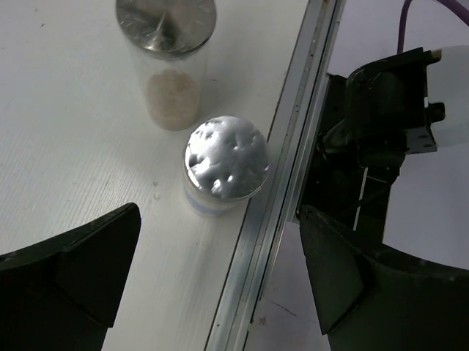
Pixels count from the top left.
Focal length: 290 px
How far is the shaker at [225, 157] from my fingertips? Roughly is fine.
2 inches.
